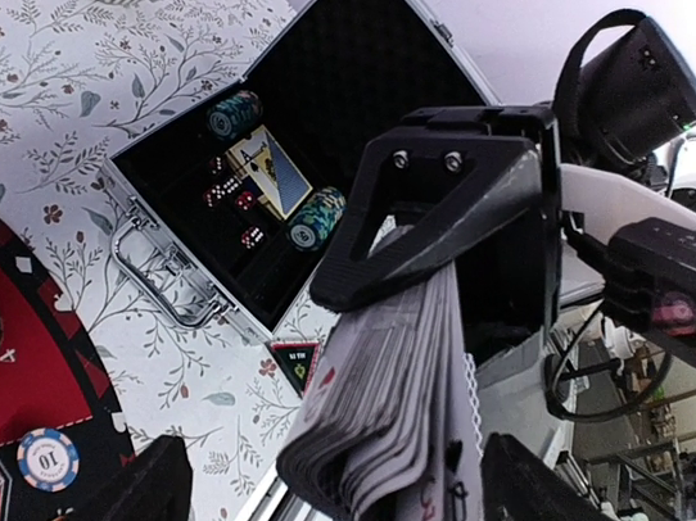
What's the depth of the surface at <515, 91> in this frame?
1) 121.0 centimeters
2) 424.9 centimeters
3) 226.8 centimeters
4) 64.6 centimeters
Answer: 4
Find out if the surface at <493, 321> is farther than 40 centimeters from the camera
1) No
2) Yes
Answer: 1
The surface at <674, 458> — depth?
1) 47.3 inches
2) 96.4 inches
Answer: 2
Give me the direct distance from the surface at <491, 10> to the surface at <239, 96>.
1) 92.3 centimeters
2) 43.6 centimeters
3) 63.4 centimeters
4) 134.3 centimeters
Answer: 2
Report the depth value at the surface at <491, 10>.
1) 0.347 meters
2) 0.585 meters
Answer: 2
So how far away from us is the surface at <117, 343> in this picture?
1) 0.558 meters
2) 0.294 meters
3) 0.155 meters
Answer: 2
